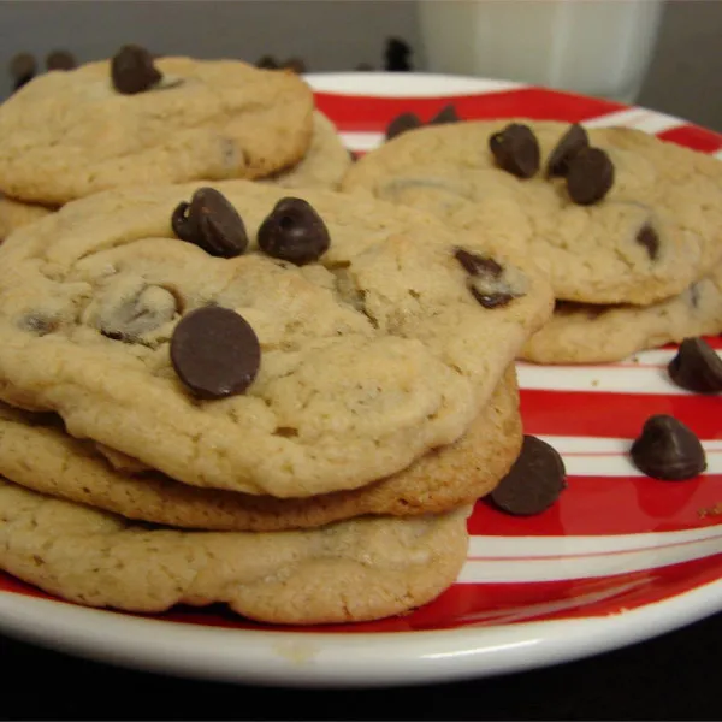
> I need to know: is the chocolate chip on cookie @ x=215, y=353 nearer the camera than point x=716, y=448 is? True or false?
True.
> distance from camera to point x=295, y=420? Measure in mm. Tell me briefly.
Looks like 154 millimetres.
> Tell me how far into the scene point x=185, y=75 sits, measured from the camera. Measure in mm. Tell me briefly.
Approximately 223 millimetres.
> Quick one: depth of point x=54, y=87? Measure in mm. Tell me briefly.
216 millimetres, roughly.
